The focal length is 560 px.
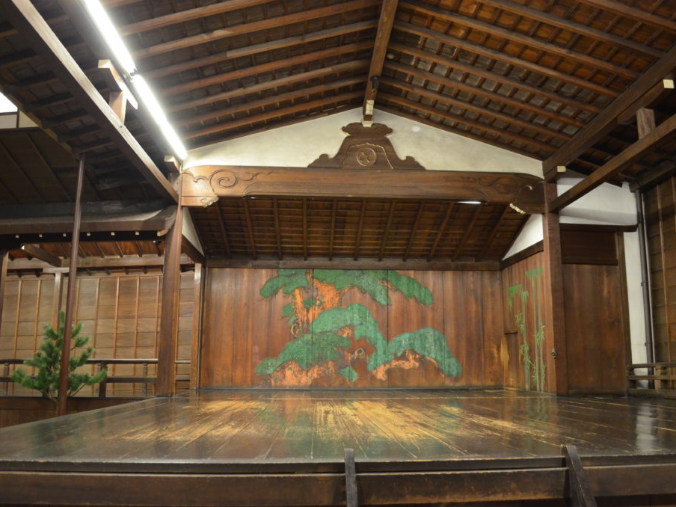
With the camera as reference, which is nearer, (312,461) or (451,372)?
(312,461)

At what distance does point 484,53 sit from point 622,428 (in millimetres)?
4402

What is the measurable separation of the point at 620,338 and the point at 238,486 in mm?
7466

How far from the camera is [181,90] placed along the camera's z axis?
6641 millimetres

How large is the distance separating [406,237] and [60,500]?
7.94 m

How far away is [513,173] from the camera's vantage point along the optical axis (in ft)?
28.4

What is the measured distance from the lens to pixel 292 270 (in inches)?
416

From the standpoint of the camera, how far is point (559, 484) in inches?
117

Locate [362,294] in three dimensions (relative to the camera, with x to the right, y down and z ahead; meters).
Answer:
(0.46, 0.76, 10.55)

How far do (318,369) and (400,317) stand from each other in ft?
5.90

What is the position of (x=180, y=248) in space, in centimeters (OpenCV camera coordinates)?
(-231, -7, 829)

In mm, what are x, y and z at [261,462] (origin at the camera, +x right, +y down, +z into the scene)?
(-388, 1060, 2857)

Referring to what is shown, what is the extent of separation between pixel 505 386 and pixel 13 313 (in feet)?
34.1

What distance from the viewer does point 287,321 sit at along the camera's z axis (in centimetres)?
1035

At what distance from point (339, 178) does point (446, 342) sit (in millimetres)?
3951

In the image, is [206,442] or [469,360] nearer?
[206,442]

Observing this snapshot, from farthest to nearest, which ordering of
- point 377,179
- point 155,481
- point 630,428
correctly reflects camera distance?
point 377,179 → point 630,428 → point 155,481

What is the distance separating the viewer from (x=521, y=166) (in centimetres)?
877

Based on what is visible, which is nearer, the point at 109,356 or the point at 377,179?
the point at 377,179

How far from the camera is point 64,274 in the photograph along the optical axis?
1198cm

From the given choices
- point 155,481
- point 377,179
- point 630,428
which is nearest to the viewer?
point 155,481

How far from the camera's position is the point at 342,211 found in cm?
944

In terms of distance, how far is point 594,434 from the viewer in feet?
12.7
